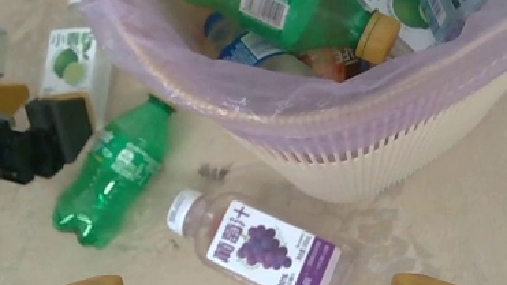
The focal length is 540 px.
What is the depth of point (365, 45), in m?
0.330
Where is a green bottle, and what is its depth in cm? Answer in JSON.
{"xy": [125, 160], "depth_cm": 47.3}
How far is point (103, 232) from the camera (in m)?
0.481
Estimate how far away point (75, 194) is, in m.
0.469
